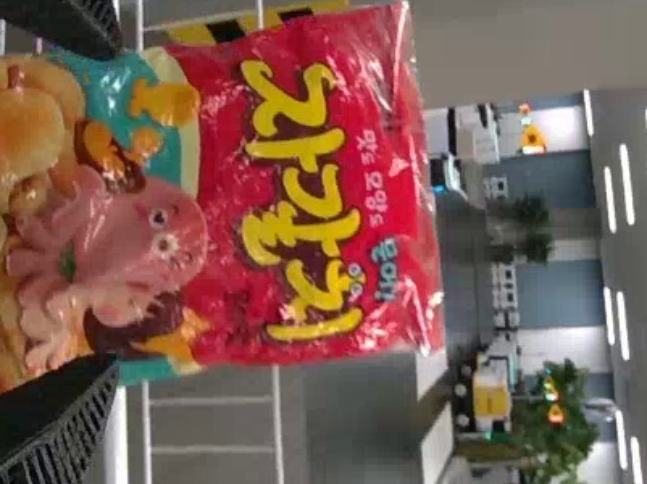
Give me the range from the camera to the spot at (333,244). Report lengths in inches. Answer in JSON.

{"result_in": 10.9}

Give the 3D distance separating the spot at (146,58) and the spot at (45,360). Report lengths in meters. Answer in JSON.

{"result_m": 0.128}

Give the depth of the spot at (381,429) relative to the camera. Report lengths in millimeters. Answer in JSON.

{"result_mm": 4636}

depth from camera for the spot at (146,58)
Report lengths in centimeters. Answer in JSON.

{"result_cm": 26.3}

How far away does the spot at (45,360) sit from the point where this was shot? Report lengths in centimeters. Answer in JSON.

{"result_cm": 26.2}

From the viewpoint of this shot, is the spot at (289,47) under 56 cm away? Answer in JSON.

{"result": true}

